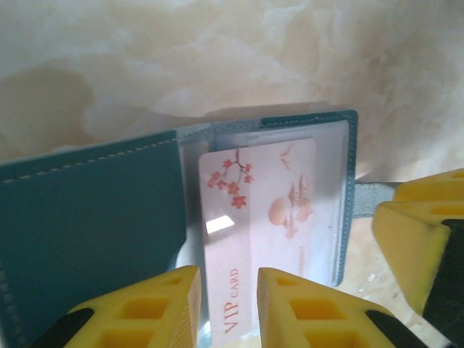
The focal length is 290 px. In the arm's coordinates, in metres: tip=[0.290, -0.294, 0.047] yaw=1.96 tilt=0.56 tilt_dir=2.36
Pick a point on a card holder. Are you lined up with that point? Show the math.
Card holder: pixel (93, 225)
Where the gripper would land: (206, 256)
Offset right in the image ≈ -0.037 m
Offset up in the image ≈ 0.025 m
Image right, in the arm's axes = (cos(yaw), sin(yaw)) = (cos(1.96), sin(1.96)) = (-0.379, 0.925)
Image up, in the arm's axes = (-sin(yaw), cos(yaw)) = (-0.925, -0.379)
Move = offset right · image right + offset up · image up = -0.037 · (-0.379, 0.925) + 0.025 · (-0.925, -0.379) = (-0.009, -0.044) m
New position = tip + move = (0.290, -0.294) + (-0.009, -0.044) = (0.281, -0.338) m
Length of the move = √((-0.009)² + (-0.044)²) = 0.045 m
Lined up (within 0.02 m)? 0.045 ≥ 0.02, so no
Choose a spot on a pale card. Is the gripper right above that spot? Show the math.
Pale card: pixel (261, 210)
Where the gripper would land: (206, 256)
Offset right in the image ≈ 0.024 m
Offset up in the image ≈ 0.015 m
Image right, in the arm's axes = (cos(yaw), sin(yaw)) = (cos(1.96), sin(1.96)) = (-0.379, 0.925)
Image up, in the arm's axes = (-sin(yaw), cos(yaw)) = (-0.925, -0.379)
Move = offset right · image right + offset up · image up = 0.024 · (-0.379, 0.925) + 0.015 · (-0.925, -0.379) = (-0.023, 0.017) m
New position = tip + move = (0.290, -0.294) + (-0.023, 0.017) = (0.267, -0.277) m
Length of the move = √((-0.023)² + 0.017²) = 0.029 m
Lined up (within 0.02 m)? 0.029 ≥ 0.02, so no
